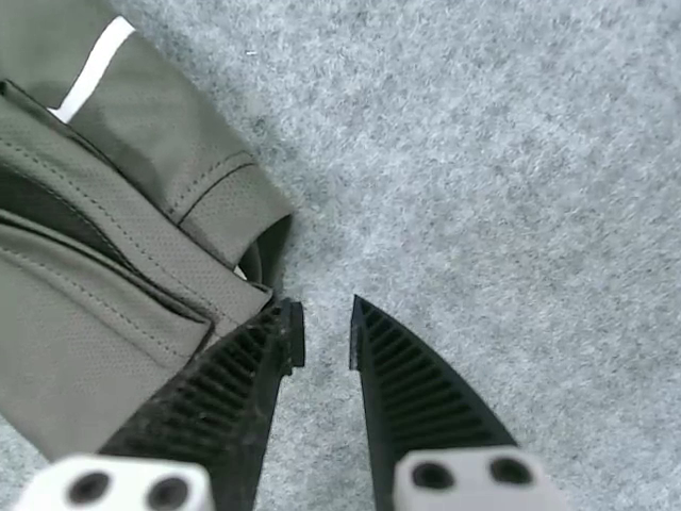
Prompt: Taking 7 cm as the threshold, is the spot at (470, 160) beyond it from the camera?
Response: yes

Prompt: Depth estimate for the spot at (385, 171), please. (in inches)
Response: 6.4 in

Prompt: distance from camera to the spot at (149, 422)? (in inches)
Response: 3.3 in

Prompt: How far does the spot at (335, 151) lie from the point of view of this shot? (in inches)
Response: 6.3 in

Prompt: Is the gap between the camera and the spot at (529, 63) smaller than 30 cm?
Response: yes

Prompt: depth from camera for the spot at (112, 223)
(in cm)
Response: 14.8 cm

